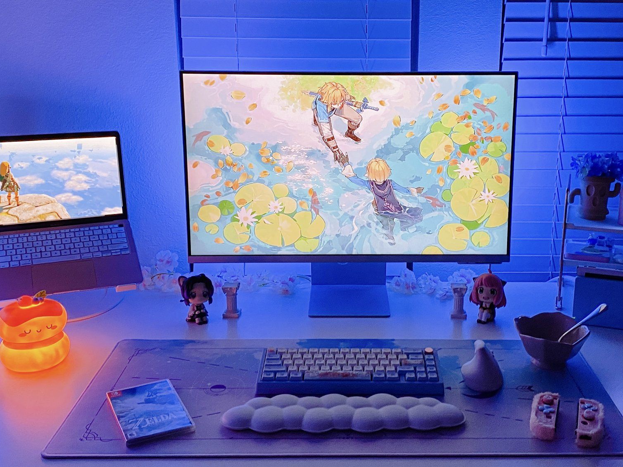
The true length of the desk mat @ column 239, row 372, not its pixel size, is 3 ft.
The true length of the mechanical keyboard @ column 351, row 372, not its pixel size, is 1 ft.
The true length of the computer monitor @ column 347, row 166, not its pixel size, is 2 ft.
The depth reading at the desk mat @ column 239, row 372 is 5 ft.
